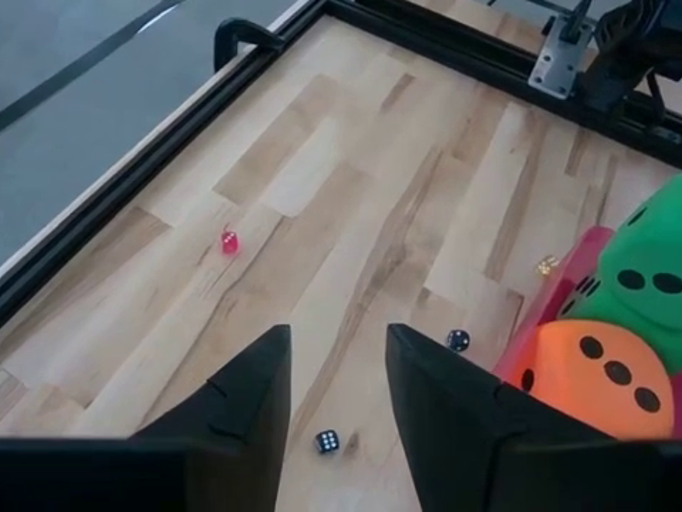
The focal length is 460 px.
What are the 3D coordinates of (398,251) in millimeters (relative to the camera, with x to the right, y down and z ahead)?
(53, -5, 440)

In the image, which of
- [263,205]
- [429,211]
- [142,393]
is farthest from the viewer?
[429,211]

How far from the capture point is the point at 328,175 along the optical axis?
0.474 meters

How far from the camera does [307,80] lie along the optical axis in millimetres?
547

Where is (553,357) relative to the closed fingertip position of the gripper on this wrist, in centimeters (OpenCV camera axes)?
(14.3, 4.9, 21.4)

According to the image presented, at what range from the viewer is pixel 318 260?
41.8 centimetres

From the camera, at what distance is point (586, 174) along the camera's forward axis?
0.546 meters

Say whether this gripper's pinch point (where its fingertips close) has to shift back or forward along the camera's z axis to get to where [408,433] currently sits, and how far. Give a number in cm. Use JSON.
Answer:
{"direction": "back", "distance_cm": 1.8}

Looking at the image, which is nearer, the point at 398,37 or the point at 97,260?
the point at 97,260

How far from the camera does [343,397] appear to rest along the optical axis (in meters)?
0.357

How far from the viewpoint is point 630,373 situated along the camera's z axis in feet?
1.049

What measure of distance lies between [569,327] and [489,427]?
306 mm

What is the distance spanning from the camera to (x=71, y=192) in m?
1.379

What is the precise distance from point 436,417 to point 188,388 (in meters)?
0.299

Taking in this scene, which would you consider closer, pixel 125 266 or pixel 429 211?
pixel 125 266

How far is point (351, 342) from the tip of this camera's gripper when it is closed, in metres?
0.277

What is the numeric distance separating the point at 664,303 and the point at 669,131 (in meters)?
0.354

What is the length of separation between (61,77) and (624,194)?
1854mm

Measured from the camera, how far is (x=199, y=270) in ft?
1.278

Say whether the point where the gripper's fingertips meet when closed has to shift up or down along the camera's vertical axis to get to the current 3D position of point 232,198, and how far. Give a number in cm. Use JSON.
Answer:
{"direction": "up", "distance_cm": 7.5}

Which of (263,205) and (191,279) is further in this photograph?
(263,205)

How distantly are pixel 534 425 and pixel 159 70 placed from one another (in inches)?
78.24

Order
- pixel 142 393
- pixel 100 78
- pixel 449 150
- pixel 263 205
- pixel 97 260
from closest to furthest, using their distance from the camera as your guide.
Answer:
pixel 142 393
pixel 97 260
pixel 263 205
pixel 449 150
pixel 100 78

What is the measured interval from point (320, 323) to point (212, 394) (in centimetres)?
32.0

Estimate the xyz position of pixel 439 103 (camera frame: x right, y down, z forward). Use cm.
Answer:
(11.7, -18.4, 56.7)

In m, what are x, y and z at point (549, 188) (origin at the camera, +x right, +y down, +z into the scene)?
(0.225, -0.074, 0.522)

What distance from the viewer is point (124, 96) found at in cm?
164.0
